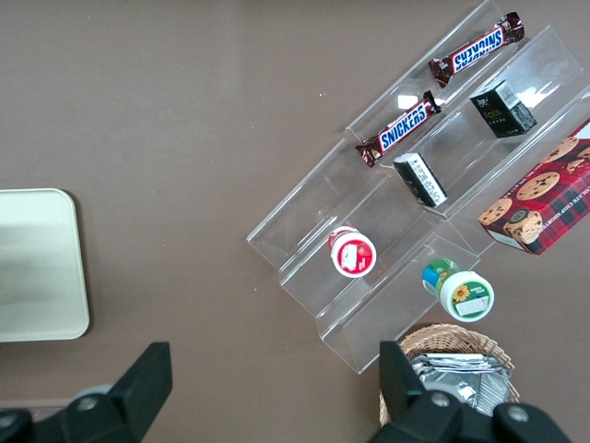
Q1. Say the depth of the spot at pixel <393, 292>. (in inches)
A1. 20.7 inches.

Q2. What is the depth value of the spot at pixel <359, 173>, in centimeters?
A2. 59.1 centimeters.

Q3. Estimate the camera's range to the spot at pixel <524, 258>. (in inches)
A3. 24.3 inches.

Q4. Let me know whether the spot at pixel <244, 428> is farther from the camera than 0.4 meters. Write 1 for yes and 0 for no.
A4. 1

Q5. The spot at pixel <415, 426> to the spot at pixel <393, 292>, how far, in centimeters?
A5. 45.2 centimeters.

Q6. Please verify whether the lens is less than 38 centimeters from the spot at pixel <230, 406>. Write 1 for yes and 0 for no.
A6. 0

